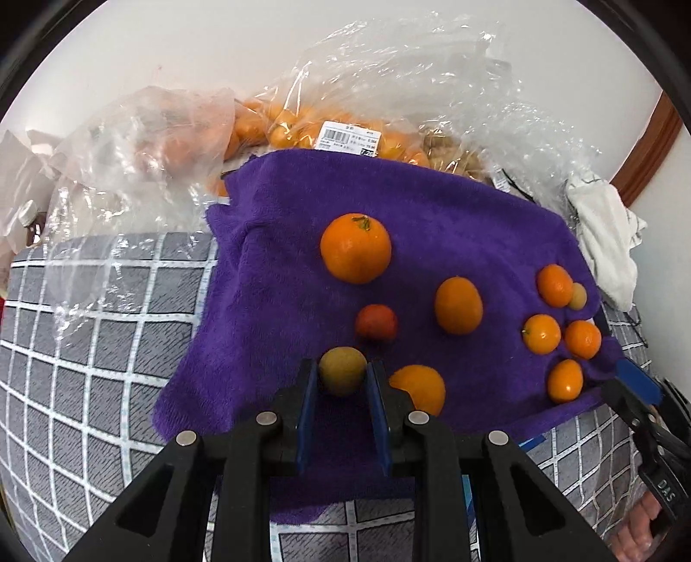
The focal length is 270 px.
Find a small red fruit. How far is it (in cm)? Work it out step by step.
Location: (377, 323)
Edges: (355, 320), (397, 324)
Apparent size = √((397 - 355)² + (324 - 320)²) = 42 px
Real size ≈ 2.3 cm
Depth = focal length × real size / apparent size = 270 × 2.3 / 42 = 14.8 cm
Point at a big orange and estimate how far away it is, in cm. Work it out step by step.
Location: (356, 247)
Edges: (319, 249), (391, 249)
Apparent size = 391 - 319 = 72 px
Real size ≈ 4.2 cm
Depth = focal length × real size / apparent size = 270 × 4.2 / 72 = 15.8 cm
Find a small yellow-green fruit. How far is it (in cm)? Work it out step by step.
Location: (343, 370)
Edges: (324, 385), (361, 353)
Apparent size = √((361 - 324)² + (385 - 353)²) = 49 px
Real size ≈ 2.3 cm
Depth = focal length × real size / apparent size = 270 × 2.3 / 49 = 12.7 cm
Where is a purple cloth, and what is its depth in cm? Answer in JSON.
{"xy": [432, 207], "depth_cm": 21.4}
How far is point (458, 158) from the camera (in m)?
0.235
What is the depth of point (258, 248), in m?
0.132
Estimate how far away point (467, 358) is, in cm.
15.7
